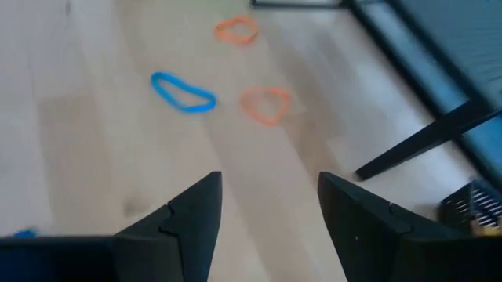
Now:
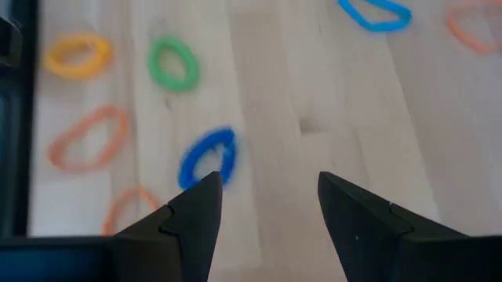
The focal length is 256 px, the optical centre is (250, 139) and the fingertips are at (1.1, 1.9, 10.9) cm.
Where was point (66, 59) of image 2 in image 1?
out of view
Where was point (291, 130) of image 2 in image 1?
[113, 214]
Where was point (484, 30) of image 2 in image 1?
[268, 108]
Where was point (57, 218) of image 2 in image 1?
out of view
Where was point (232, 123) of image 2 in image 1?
[35, 217]
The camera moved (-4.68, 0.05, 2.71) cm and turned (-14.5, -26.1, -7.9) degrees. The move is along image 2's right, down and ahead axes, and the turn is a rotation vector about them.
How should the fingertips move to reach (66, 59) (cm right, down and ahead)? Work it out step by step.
In image 1: out of view, so can't triangulate
Depth ≈ 24.0 cm
Right of the camera ≈ -17.4 cm
Down from the camera ≈ -7.6 cm
Offset = (right, down, depth) - fingertips = (-17.4, -7.6, 24.0) - (1.1, 1.9, 10.9) = (-18.5, -9.5, 13.1) cm
Would closing now pinch that exact spot? no
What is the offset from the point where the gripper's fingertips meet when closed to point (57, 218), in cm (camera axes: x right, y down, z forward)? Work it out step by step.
In image 1: out of view, so can't triangulate
Depth ≈ 20.9 cm
Right of the camera ≈ -15.9 cm
Down from the camera ≈ 6.5 cm
Offset = (right, down, depth) - fingertips = (-15.9, 6.5, 20.9) - (1.1, 1.9, 10.9) = (-17.0, 4.6, 10.0) cm
Would closing now pinch that exact spot? no
